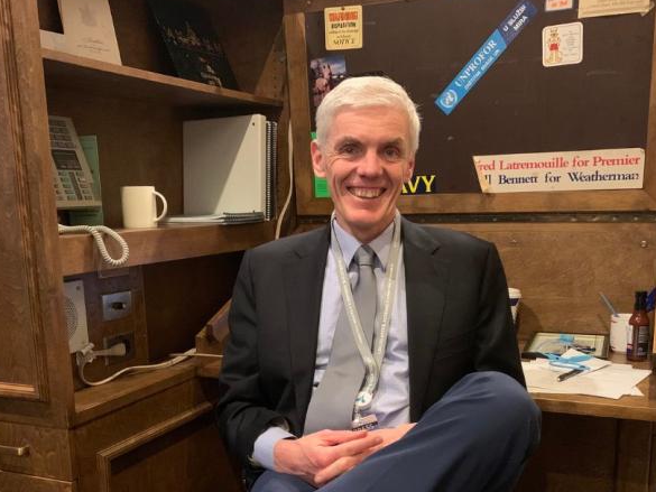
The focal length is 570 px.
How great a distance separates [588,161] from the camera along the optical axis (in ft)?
5.62

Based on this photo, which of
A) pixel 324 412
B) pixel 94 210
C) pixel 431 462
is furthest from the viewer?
pixel 94 210

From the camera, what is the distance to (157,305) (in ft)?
6.06

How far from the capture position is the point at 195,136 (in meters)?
1.96

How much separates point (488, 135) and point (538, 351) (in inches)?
26.4

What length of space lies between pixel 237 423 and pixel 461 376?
512 mm

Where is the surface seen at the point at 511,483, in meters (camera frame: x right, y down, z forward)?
(0.34, 0.44, 1.07)

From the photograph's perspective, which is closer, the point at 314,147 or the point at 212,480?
the point at 314,147

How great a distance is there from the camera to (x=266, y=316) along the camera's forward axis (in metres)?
1.33

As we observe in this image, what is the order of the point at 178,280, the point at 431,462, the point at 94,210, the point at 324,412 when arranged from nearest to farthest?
1. the point at 431,462
2. the point at 324,412
3. the point at 94,210
4. the point at 178,280

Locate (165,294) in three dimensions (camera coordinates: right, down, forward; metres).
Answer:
(-0.54, 0.16, 1.88)

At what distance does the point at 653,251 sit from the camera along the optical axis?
1682 millimetres

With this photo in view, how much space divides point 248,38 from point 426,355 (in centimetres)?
139

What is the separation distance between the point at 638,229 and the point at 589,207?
0.48ft

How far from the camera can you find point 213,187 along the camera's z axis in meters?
1.95

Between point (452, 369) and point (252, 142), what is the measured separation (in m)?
1.02

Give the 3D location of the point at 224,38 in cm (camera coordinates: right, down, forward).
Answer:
(-39, -77, 212)

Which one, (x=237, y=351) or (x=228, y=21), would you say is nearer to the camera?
(x=237, y=351)

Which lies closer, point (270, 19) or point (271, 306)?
point (271, 306)

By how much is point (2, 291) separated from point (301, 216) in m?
1.08

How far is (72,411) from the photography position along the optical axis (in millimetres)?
1228

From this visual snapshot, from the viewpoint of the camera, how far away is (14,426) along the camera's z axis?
4.13 ft

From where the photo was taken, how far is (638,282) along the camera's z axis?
1.71 meters
